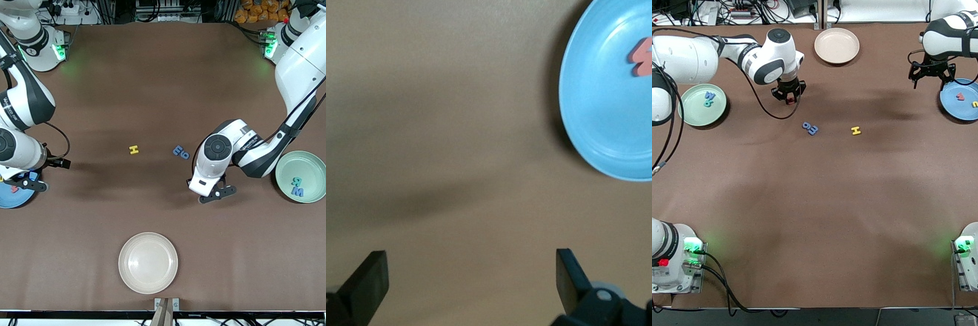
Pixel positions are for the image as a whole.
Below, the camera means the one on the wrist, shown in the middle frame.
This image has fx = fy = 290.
the red letter at (646, 58) L-R distance from jaws	15.4cm right
fingertip advance needed to reach the red letter at (646, 58)	11.1cm
end effector lateral offset to the blue plate at (608, 118)	12.8cm right
tool tip to the blue plate at (608, 118) along axis	12.7cm
